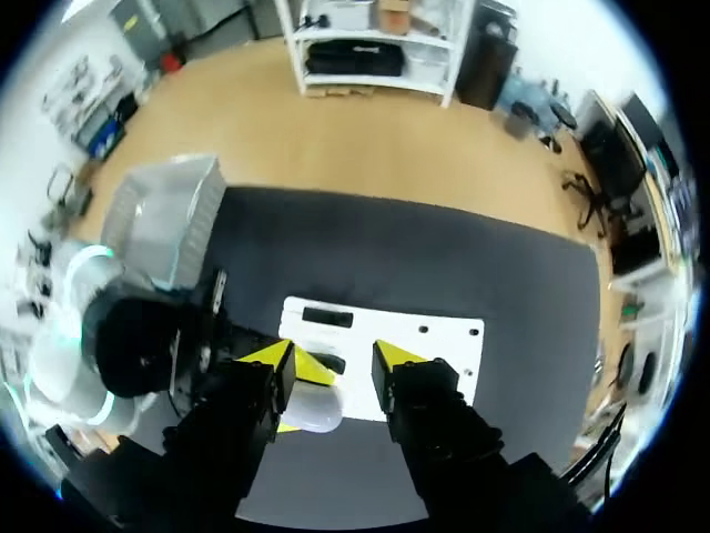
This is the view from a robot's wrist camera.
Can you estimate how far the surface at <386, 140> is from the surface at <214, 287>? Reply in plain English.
Between the surface at <214, 287> and the surface at <386, 140>, the distance is 148.1 cm.
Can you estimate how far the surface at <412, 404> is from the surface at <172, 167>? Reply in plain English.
Between the surface at <172, 167> and the surface at <412, 404>, the distance is 54.2 cm.
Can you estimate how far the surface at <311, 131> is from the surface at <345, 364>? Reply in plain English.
Between the surface at <345, 364> and the surface at <311, 131>, the distance is 153.9 cm.
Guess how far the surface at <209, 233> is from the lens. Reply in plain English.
Looking through the camera, the surface at <209, 233> is about 38.2 cm away.
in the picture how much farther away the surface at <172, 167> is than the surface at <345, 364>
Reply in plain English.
The distance from the camera to the surface at <172, 167> exceeds that to the surface at <345, 364> by 10.1 cm.
